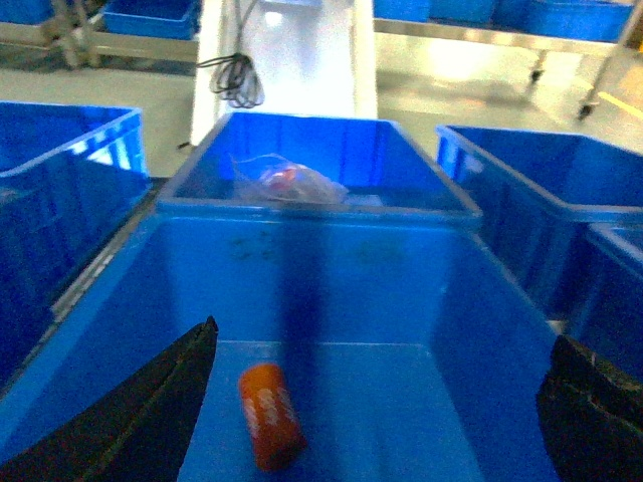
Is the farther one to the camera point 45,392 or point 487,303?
point 487,303

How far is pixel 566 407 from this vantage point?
3.43 inches

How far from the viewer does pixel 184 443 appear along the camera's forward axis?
0.09 m

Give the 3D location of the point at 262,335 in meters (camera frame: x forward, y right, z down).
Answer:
(0.457, -0.074, 0.097)

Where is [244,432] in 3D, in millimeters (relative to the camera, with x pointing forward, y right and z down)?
(369, -77, 167)

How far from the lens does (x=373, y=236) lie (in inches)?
16.13

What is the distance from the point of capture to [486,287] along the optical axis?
0.36 meters

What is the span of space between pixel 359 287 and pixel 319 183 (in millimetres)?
311

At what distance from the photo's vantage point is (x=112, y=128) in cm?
66.8

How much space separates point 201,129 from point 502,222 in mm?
860

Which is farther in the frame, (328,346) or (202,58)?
(202,58)

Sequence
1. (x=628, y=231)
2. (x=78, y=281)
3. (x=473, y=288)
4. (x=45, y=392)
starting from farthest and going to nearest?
(x=78, y=281), (x=628, y=231), (x=473, y=288), (x=45, y=392)

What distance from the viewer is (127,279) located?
0.31 metres

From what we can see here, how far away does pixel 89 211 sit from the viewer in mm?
606

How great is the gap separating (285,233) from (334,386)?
166 millimetres

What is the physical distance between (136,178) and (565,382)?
833mm

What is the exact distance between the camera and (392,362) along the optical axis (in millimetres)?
454

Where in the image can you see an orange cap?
(270, 416)
